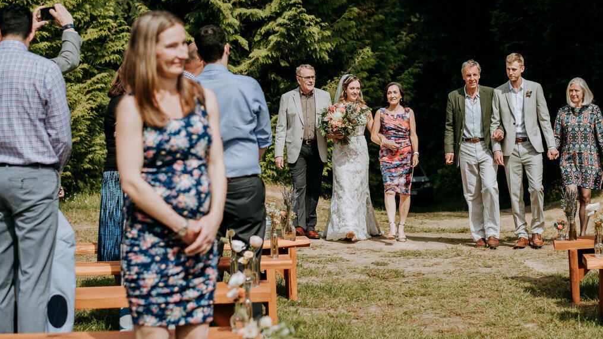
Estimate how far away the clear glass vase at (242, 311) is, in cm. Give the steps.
Edge pixels: (244, 282), (239, 332)
True span ≈ 23.0 cm
Span in the image = √((244 - 239)² + (332 - 282)²) = 50 px
Focal length ≈ 710 px
Depth = focal length × true span / span in the image = 710 × 23.0 / 50 = 326.6 cm
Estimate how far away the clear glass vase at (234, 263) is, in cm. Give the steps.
Edge pixels: (232, 249), (230, 274)
True span ≈ 15.7 cm
Span in the image = √((232 - 230)² + (274 - 249)²) = 25 px
Depth = focal length × true span / span in the image = 710 × 15.7 / 25 = 445.9 cm
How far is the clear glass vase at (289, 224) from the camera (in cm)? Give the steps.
Edge pixels: (287, 211), (289, 240)
True span ≈ 26.5 cm
Span in the image = √((289 - 287)² + (240 - 211)²) = 29 px
Depth = focal length × true span / span in the image = 710 × 26.5 / 29 = 648.8 cm
